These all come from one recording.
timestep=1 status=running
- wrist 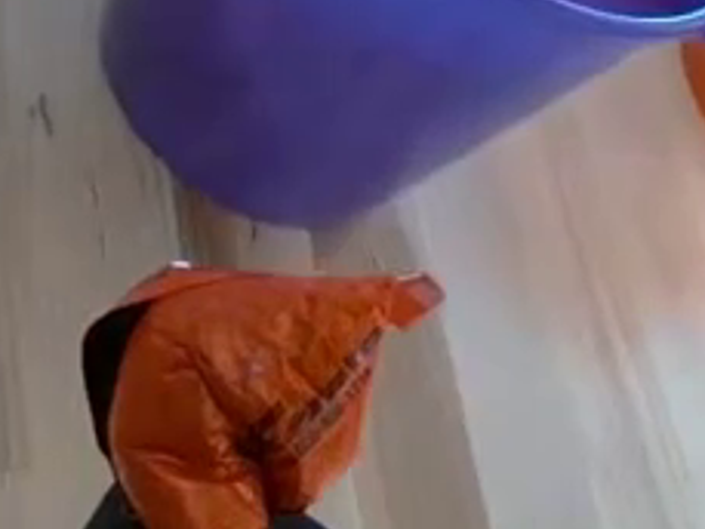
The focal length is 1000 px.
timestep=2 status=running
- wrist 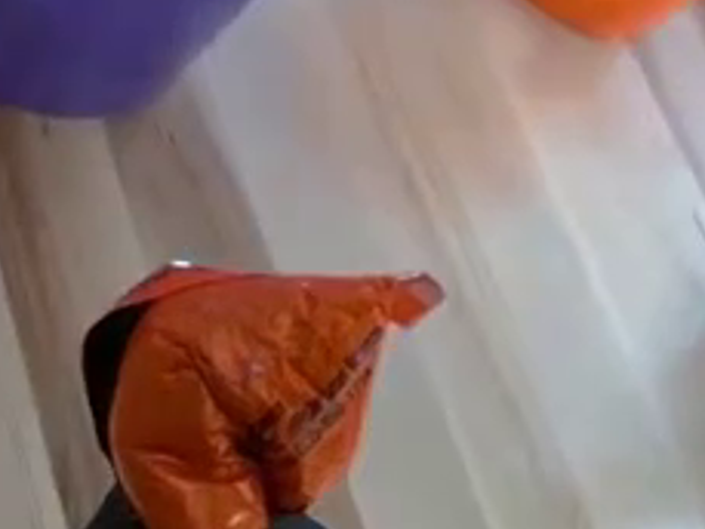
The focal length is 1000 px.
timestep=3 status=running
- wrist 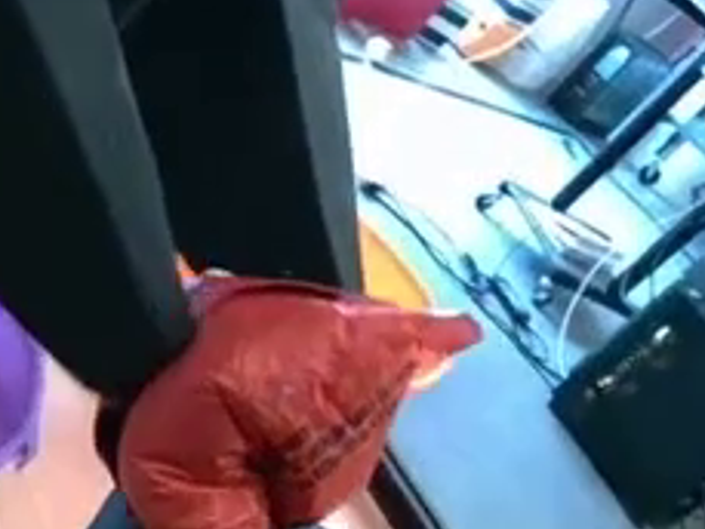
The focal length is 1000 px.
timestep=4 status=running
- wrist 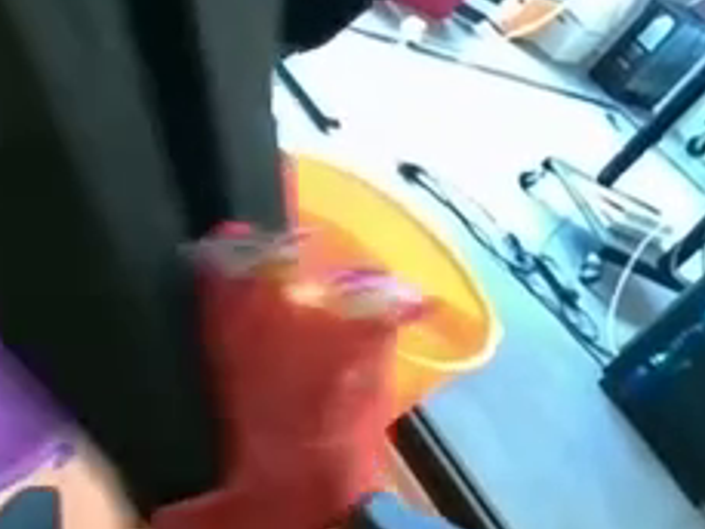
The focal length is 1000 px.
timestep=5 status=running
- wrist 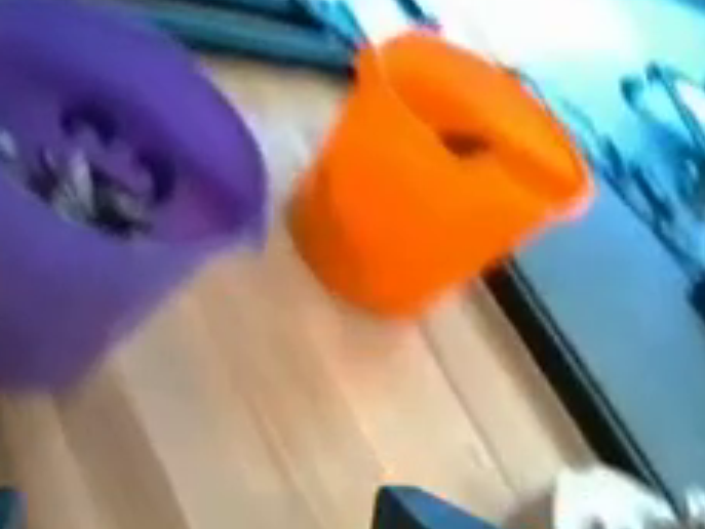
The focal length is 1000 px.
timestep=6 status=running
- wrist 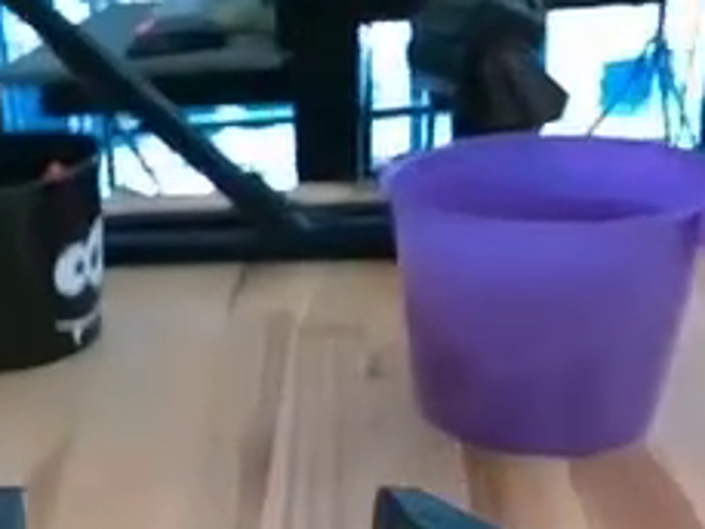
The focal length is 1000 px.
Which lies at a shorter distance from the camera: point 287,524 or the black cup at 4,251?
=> Point 287,524
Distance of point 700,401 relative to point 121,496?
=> ~28.5 centimeters
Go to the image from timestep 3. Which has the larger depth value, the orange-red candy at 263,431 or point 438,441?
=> Point 438,441
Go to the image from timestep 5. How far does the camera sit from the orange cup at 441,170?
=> ~55.0 centimeters
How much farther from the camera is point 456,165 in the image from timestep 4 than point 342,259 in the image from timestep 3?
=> 376.6 centimeters
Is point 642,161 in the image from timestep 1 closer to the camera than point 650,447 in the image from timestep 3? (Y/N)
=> Y
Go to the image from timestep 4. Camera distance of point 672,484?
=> ~301.6 centimeters
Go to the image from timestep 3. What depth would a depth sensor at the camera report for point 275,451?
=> ~8.1 centimeters
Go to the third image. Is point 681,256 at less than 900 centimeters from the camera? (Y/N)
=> Y
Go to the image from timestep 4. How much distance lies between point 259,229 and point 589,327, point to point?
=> ~344.7 centimeters
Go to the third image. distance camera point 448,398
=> ~286.3 centimeters
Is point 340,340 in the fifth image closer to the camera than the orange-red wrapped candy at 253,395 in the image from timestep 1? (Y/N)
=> N
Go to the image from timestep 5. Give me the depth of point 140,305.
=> ~38.0 centimeters
